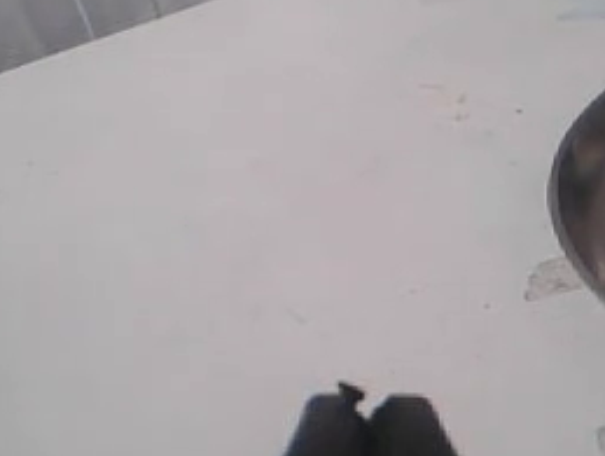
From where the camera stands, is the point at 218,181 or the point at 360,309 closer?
the point at 360,309

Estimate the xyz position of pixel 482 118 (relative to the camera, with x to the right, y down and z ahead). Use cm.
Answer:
(8.6, -5.3, 54.5)

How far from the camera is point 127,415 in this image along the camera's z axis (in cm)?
41.6

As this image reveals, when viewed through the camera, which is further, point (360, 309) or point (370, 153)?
point (370, 153)

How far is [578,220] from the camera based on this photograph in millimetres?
442

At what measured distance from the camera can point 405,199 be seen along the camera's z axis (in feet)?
1.631

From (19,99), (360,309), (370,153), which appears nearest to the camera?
(360,309)

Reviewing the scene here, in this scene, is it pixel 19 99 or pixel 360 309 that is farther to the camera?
pixel 19 99

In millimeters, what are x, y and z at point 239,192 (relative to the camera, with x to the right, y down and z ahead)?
(-29, -16, 538)

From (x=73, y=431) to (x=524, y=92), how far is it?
10.83 inches

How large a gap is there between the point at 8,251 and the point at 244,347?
160 millimetres

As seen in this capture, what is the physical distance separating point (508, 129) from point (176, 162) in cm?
16.7

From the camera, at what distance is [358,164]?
0.533m

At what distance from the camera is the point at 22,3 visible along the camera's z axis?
75.2 cm

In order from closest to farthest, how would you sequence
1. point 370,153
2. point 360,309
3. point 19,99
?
point 360,309, point 370,153, point 19,99

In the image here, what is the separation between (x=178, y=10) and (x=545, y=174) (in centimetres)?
37.1

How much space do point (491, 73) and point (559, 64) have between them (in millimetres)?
35

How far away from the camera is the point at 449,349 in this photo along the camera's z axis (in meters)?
0.406

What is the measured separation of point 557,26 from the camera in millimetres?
614

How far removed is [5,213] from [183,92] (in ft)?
0.438

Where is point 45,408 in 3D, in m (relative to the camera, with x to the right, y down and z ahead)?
(-0.094, 0.066, 0.431)

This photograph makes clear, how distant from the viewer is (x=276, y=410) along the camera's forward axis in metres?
0.399

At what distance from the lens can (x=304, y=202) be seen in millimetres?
515
